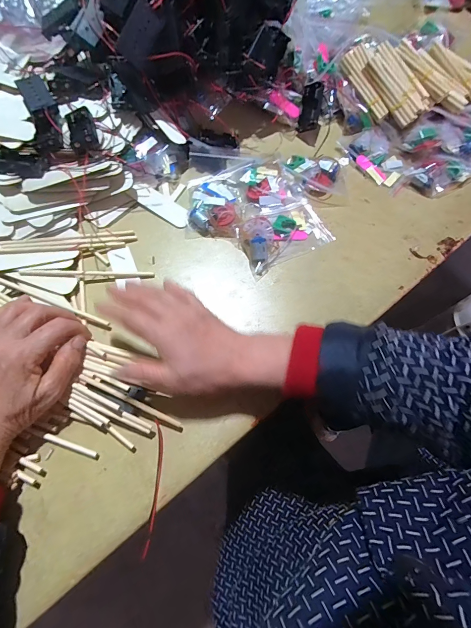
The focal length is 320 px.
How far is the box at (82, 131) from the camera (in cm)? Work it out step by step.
Opposite edges: (76, 109), (87, 154)
Physical size ≈ 5.7 cm
Apparent size = √((87 - 76)² + (154 - 109)²) = 46 px
Depth = focal length × physical size / apparent size = 320 × 5.7 / 46 = 39.7 cm
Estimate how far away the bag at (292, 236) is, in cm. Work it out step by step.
Opposite edges: (243, 252), (317, 215)
Physical size ≈ 10.4 cm
Apparent size = √((317 - 243)² + (252 - 215)²) = 83 px
Depth = focal length × physical size / apparent size = 320 × 10.4 / 83 = 40.1 cm
